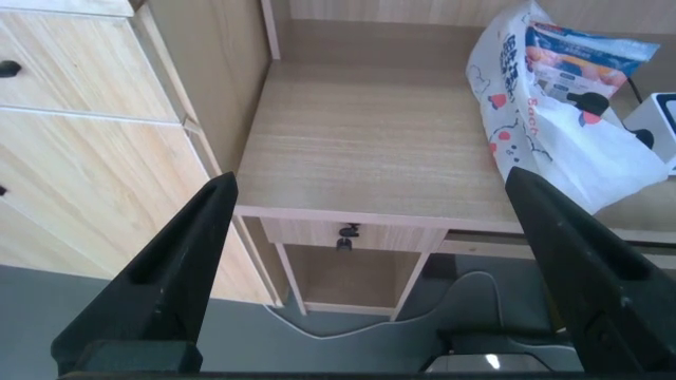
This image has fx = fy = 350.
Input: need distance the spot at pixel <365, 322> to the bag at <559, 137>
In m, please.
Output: About 0.801 m
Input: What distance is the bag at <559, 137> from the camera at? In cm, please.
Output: About 38.4 cm
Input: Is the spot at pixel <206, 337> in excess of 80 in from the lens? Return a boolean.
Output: False
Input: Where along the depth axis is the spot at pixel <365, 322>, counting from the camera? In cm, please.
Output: About 104.0 cm
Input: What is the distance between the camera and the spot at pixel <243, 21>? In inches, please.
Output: About 20.0 in
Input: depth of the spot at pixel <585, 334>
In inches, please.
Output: About 3.5 in
